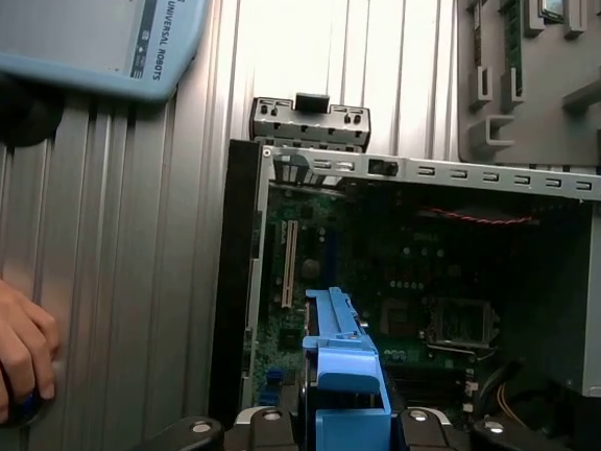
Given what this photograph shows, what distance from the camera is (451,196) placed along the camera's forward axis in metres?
0.284

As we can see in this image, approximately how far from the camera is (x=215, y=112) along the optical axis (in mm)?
437

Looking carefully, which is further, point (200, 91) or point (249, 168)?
point (200, 91)

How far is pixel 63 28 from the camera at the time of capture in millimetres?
405

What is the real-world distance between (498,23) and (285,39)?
234mm

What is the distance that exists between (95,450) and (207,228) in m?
0.255

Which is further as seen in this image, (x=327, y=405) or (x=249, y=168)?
(x=249, y=168)

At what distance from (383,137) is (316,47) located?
121 millimetres

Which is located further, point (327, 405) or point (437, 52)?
point (437, 52)

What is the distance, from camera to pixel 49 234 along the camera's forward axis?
0.427 metres

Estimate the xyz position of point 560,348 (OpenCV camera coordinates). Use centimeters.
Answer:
(20.0, 9.4, 30.7)

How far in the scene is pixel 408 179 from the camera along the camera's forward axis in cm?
26.6

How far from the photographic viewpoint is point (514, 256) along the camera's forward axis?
380 mm

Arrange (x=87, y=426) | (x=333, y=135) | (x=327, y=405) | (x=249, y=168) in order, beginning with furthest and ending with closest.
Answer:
(x=87, y=426) > (x=333, y=135) > (x=249, y=168) > (x=327, y=405)

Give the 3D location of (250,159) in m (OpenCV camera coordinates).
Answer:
(-0.031, -0.042, 0.262)

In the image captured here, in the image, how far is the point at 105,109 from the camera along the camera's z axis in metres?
0.432

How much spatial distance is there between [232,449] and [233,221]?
171 mm

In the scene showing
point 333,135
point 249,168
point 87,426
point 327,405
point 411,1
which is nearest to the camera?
point 327,405

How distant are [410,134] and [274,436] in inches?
15.73

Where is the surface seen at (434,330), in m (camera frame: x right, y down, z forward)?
(0.136, 0.106, 0.413)

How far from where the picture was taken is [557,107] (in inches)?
17.50

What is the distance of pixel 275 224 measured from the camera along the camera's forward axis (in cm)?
41.4

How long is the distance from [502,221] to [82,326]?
404 mm
